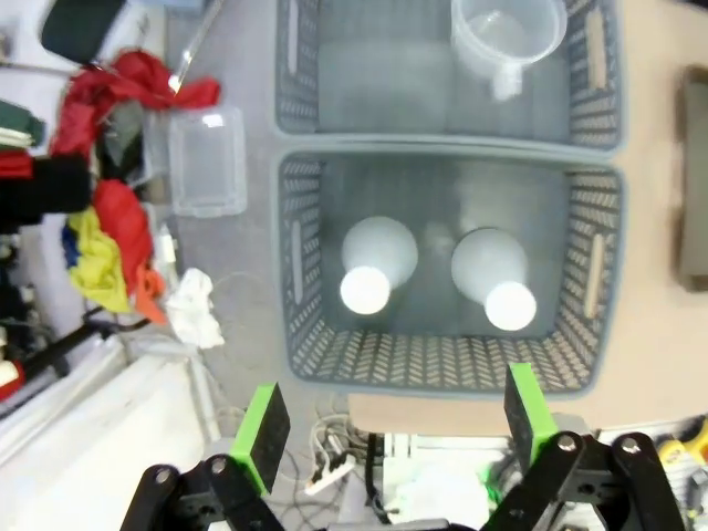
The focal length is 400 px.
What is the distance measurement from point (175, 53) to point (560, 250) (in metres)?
1.52

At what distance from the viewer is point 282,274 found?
353 mm

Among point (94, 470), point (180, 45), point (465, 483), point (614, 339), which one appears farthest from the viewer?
point (180, 45)

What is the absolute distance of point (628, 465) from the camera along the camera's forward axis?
7.6cm

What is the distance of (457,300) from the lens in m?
0.46

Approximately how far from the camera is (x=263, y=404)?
0.402 feet

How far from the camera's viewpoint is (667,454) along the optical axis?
22.35 inches

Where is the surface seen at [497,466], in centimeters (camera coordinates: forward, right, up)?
(64.1, 25.3, -35.1)

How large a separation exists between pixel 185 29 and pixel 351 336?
1.45 meters

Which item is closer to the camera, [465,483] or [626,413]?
[626,413]

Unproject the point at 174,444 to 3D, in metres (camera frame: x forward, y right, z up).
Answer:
(1.435, -0.756, -0.708)

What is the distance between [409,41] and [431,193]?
17.3 cm

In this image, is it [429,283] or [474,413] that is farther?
[474,413]

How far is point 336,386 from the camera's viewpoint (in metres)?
0.37

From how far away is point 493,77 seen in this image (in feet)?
1.22

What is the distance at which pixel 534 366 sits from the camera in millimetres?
388

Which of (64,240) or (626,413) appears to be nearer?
(626,413)

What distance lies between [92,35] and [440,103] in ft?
4.02

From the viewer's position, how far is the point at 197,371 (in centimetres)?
159.1

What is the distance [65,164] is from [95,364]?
89.2cm

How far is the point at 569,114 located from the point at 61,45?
1470 mm

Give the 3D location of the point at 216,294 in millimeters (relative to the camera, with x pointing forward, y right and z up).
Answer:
(1493, -548, -87)

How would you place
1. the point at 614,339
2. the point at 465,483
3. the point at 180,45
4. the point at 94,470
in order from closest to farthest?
the point at 614,339
the point at 465,483
the point at 94,470
the point at 180,45
